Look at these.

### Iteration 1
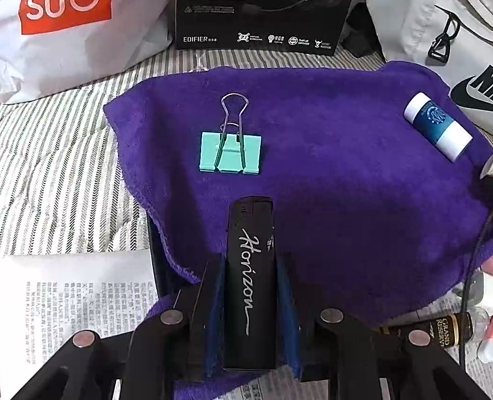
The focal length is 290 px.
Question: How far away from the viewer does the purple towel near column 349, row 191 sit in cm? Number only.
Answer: 20.7

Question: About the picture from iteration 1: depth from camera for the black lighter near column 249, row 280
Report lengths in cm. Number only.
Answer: 11.0


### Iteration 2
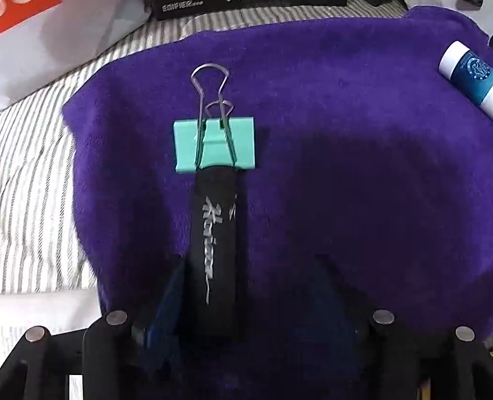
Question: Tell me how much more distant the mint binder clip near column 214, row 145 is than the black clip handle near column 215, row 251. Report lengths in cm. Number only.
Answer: 2.3

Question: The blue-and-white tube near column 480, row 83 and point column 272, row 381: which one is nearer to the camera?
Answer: point column 272, row 381

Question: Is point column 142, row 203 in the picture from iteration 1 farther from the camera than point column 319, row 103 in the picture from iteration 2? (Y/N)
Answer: N.

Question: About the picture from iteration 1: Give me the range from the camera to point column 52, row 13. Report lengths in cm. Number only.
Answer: 16.0

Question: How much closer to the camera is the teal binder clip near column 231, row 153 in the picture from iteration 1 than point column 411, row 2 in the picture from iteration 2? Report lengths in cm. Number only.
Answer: 3.6

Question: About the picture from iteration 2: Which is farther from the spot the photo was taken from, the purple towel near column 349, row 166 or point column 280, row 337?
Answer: purple towel near column 349, row 166

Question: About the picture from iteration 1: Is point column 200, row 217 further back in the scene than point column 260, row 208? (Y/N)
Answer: Y.

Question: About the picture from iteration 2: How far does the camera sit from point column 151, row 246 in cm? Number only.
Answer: 12.0

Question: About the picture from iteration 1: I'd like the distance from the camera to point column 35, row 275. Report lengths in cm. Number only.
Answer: 14.3

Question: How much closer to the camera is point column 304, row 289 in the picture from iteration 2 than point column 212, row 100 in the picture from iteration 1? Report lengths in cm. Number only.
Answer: 10.0

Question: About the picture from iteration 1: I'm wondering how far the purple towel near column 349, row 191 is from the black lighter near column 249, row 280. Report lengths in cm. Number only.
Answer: 12.8

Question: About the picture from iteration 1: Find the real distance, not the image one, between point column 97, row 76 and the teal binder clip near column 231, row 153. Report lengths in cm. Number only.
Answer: 18.0

